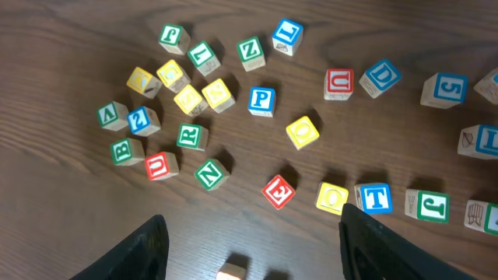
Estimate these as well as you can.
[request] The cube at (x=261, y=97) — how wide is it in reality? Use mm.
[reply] ~32 millimeters.
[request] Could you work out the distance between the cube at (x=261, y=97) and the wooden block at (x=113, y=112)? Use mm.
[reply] ~209 millimeters.
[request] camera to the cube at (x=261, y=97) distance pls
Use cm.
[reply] ~31.4 centimeters.
